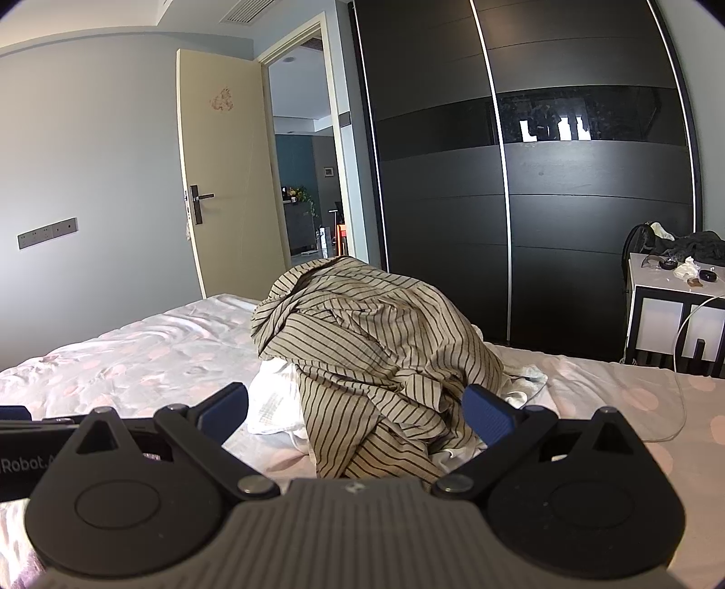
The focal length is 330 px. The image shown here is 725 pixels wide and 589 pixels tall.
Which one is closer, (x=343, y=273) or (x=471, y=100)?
(x=343, y=273)

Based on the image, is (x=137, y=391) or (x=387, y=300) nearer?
(x=387, y=300)

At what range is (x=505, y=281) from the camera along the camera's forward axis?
1.544m

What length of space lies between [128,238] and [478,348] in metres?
2.091

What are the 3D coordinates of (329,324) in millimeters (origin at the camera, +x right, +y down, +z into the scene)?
(-41, 32, 486)

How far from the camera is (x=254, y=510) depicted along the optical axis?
47mm

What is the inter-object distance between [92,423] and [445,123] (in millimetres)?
1784

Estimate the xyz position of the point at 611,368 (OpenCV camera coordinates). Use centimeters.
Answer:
(48.3, 12.6, 50.0)

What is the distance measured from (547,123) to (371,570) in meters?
1.615

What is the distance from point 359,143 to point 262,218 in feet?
3.096

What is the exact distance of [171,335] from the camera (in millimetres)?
1014

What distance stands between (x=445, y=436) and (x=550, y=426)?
352mm

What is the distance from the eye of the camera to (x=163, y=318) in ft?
4.021

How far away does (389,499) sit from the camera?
0.171 ft

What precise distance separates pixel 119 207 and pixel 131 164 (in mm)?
289

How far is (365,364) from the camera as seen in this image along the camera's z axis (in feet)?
1.494

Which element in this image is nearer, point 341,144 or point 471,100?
point 471,100

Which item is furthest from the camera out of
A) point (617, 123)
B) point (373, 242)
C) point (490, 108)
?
point (373, 242)

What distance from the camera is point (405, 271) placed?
1.961 meters

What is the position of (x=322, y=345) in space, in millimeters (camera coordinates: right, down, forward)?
(-49, 61, 469)

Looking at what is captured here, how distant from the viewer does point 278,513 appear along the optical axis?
4.7 centimetres

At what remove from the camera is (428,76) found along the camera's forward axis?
1.456m

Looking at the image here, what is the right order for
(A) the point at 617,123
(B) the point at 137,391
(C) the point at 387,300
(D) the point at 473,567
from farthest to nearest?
(A) the point at 617,123, (B) the point at 137,391, (C) the point at 387,300, (D) the point at 473,567
